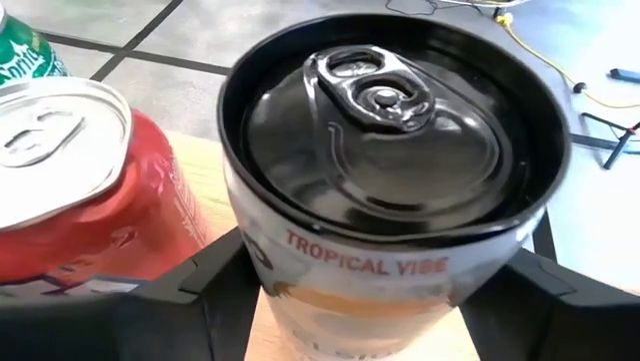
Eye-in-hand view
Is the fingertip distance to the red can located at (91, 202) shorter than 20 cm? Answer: Yes.
